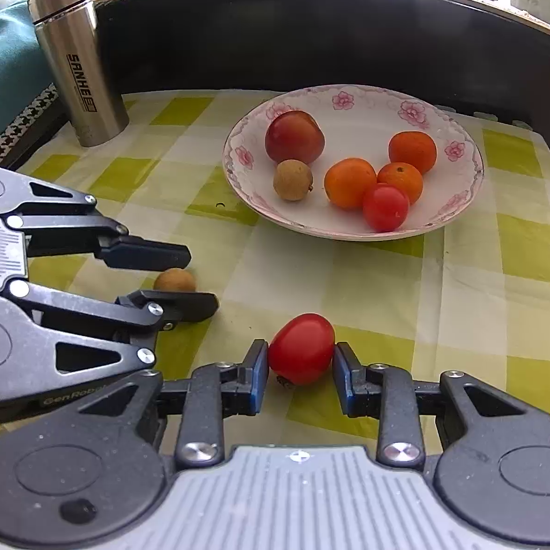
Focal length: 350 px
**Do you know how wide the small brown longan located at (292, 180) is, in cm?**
2.6

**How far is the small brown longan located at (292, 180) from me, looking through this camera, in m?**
0.216

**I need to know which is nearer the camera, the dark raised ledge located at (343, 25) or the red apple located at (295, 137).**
red apple

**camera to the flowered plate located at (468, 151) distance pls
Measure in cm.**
22.2

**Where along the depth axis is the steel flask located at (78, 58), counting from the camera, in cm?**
23.2

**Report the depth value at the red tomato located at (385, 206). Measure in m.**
0.190

